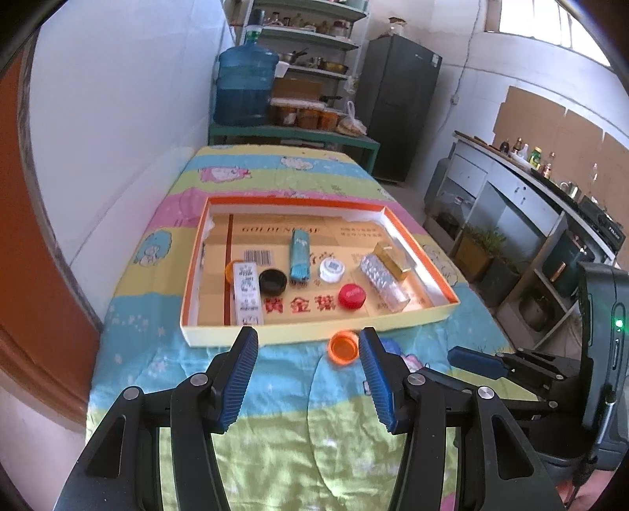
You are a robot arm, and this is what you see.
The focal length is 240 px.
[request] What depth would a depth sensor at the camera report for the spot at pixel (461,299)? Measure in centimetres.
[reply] 31.1
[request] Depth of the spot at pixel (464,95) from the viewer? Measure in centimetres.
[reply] 140.5
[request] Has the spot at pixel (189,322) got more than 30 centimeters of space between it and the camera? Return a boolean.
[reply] False
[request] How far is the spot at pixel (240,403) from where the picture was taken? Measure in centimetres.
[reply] 8.2
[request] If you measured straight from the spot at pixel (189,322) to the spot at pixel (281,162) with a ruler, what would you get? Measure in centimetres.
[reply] 51.8
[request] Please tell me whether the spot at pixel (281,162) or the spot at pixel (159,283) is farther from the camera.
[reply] spot at pixel (281,162)
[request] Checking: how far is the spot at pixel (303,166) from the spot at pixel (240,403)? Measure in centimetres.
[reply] 60.2
